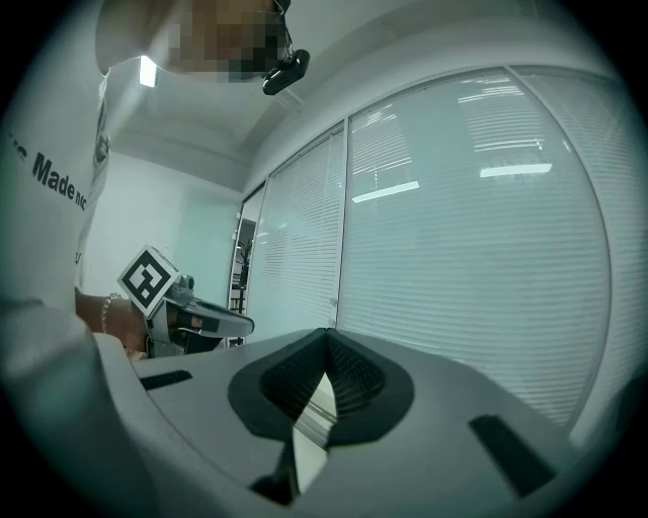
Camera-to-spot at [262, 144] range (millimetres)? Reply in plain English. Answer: I'd estimate 1993 mm.
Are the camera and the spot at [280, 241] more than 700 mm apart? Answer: Yes
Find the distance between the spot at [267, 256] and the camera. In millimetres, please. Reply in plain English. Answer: The spot at [267, 256] sits about 1169 mm away.
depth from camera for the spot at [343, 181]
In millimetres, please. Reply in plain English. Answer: Looks like 739 mm.
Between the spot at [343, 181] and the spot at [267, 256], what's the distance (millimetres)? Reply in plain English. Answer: Roughly 797 mm in a straight line.
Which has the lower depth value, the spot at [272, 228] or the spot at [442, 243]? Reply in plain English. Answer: The spot at [442, 243], I think.
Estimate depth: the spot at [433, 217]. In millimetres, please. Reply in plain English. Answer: Its depth is about 439 mm.
